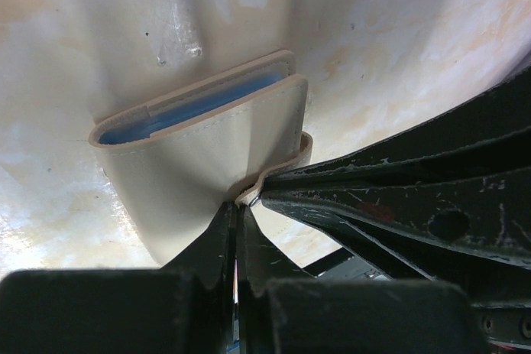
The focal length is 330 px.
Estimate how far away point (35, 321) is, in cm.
3.0
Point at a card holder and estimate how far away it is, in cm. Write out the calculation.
Location: (187, 147)
Opposite edges: (121, 198), (305, 100)
Size in the image = √((305 - 121)² + (198 - 100)²) = 208 px
Real size ≈ 7.6 cm
Distance = focal length · real size / size in the image = 330 · 7.6 / 208 = 12.1 cm
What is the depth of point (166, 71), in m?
0.105
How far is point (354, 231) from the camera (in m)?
0.128
